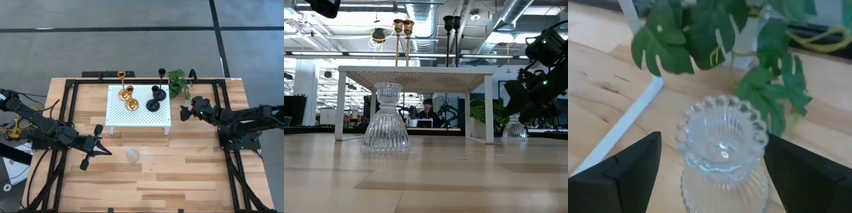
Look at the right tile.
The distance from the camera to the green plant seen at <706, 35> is 5.8in.
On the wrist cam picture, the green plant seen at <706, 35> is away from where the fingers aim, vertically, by 2.2in up.
